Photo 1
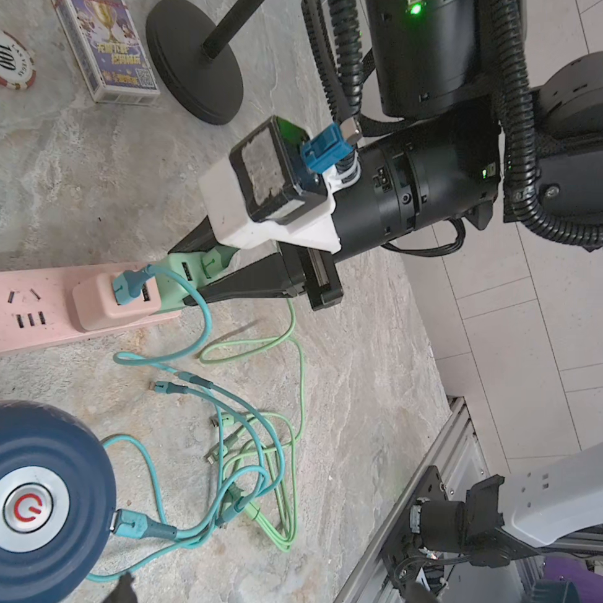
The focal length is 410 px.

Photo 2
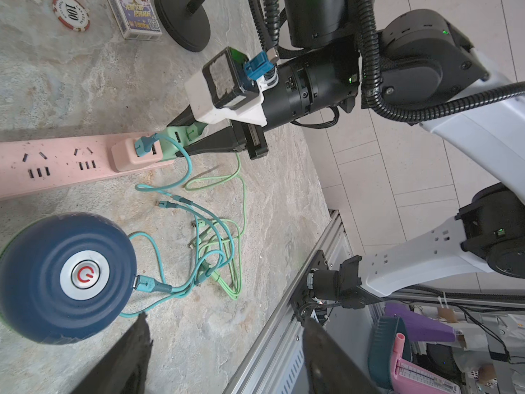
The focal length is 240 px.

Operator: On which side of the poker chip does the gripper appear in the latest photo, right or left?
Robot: right
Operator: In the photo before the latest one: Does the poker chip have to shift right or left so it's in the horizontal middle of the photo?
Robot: right
